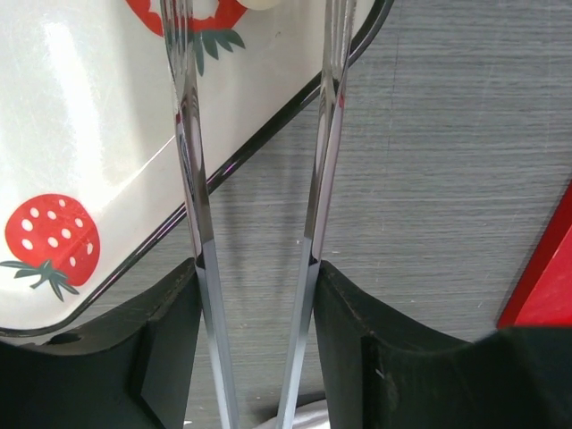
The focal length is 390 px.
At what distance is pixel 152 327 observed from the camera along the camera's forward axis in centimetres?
8.0

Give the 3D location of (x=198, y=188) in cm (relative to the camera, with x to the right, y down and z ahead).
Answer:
(-3.7, -1.1, 16.1)

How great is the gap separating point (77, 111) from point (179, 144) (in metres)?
0.04

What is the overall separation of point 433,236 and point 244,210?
0.10m

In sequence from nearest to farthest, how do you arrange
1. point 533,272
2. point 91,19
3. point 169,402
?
point 169,402 → point 91,19 → point 533,272

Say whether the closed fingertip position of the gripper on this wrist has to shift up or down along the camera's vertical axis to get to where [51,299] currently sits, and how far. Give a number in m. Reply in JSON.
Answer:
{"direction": "down", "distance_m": 0.025}

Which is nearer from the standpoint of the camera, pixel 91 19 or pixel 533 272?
pixel 91 19

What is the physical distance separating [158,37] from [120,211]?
79mm

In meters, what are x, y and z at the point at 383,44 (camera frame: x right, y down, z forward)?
(0.036, -0.062, 0.143)

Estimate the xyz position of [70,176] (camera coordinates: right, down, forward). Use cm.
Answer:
(-9.2, -1.6, 15.9)

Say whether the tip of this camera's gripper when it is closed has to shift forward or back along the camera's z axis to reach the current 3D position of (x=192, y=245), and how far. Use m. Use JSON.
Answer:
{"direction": "forward", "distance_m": 0.038}

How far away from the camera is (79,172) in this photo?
159mm

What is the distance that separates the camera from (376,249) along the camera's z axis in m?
0.20

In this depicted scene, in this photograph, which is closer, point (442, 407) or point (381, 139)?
point (442, 407)

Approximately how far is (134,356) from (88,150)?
11.3 centimetres

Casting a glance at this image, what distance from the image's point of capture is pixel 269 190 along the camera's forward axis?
177mm

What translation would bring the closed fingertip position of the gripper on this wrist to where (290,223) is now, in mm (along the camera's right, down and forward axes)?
(14, -15, 41)

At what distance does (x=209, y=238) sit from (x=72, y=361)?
0.14 meters

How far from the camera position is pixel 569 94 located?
16.3cm

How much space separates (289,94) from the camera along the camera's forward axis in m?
0.15

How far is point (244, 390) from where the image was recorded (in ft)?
0.90

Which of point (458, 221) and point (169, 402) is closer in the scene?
point (169, 402)

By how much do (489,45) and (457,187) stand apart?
0.206 feet

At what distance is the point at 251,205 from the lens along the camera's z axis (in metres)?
0.18

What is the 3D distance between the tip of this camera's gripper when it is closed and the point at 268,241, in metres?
0.05

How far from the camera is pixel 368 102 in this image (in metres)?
0.16

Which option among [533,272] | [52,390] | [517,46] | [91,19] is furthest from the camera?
[533,272]
